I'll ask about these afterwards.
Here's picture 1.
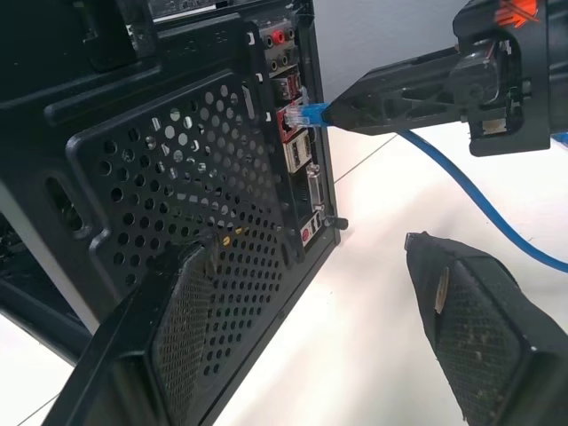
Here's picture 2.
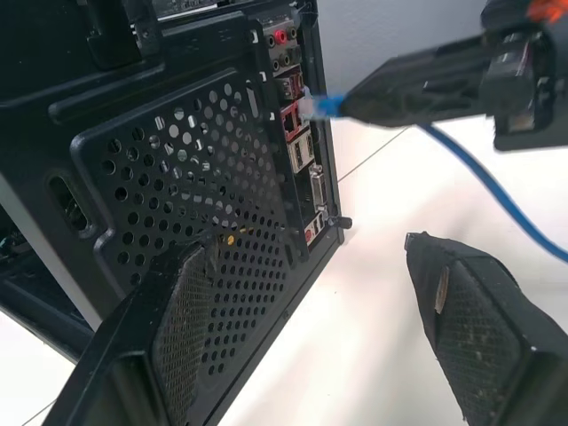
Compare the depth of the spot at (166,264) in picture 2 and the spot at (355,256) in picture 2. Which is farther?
spot at (355,256) in picture 2

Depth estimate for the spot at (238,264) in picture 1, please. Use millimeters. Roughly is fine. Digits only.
190

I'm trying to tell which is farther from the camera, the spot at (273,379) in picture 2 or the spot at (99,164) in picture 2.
spot at (273,379) in picture 2

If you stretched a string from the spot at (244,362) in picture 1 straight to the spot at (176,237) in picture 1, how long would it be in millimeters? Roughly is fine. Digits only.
101

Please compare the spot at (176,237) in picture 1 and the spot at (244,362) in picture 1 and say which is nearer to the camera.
spot at (176,237) in picture 1

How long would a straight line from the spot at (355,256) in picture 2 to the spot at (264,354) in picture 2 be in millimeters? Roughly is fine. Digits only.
110

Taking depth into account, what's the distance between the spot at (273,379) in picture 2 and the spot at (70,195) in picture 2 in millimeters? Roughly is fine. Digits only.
157

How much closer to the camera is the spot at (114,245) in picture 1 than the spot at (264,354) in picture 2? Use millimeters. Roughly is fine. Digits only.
99

